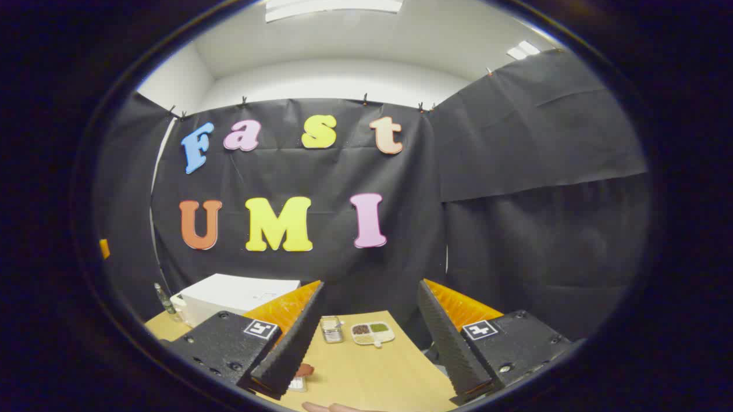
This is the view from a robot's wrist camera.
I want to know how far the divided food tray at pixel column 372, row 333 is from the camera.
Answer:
That's 59.8 centimetres.
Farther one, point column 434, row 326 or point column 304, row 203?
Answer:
Point column 304, row 203 is further away.
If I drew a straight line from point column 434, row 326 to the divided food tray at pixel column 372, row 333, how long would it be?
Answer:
Approximately 71.3 centimetres.
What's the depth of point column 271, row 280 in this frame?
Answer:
Estimated at 66.9 centimetres.
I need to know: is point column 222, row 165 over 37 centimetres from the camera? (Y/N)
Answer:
Y.
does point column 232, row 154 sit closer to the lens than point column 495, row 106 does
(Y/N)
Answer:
N.
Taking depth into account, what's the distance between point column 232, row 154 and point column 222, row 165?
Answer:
Roughly 9.5 centimetres in a straight line.
